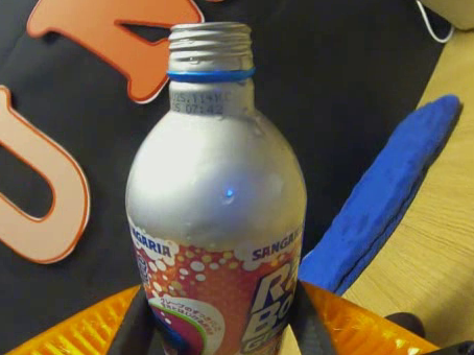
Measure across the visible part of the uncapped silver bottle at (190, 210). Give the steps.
True span: about 5.3 cm
Endpoints: (126, 210), (305, 210)
Span in the image = 305 - 126 = 179 px
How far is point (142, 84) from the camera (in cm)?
53.1
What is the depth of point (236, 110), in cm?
9.1
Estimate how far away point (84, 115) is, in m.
0.545
